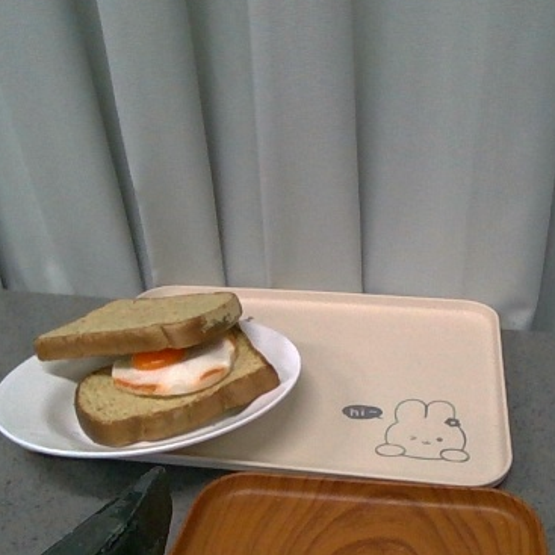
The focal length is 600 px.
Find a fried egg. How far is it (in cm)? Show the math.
Pixel: (173, 371)
Edges: (114, 382), (233, 359)
Apparent size = sqrt((233 - 114)**2 + (382 - 359)**2) = 121 px
Actual size ~ 8.3 cm
Depth = focal length * actual size / apparent size = 600 * 8.3 / 121 = 41.2 cm
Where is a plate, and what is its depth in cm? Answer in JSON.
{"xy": [32, 404], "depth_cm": 44.9}
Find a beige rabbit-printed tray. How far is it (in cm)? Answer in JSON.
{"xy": [398, 399], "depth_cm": 49.3}
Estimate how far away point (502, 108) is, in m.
0.502
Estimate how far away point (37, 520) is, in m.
0.391
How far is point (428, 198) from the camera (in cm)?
56.2
